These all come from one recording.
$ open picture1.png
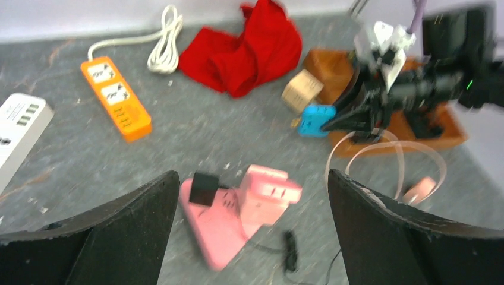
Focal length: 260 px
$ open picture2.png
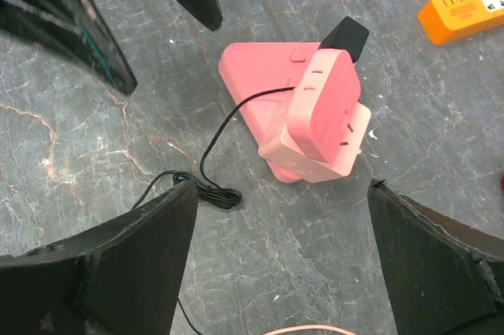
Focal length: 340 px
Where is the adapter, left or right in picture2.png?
right
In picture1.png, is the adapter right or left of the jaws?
left
